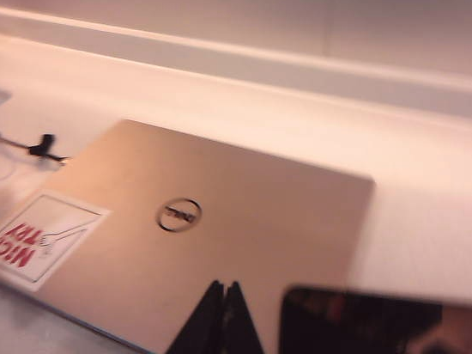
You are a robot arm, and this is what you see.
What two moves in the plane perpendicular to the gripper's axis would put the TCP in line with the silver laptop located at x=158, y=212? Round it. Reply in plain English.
Move 9 centimeters to the left and 16 centimeters down.

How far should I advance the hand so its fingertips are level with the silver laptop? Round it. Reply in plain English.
Roughly 22 centimeters.

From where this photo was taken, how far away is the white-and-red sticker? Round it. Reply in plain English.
Looks like 35 centimeters.

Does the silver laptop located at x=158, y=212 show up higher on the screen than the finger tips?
Yes.

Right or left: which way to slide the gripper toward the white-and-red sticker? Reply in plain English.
I'd say left.

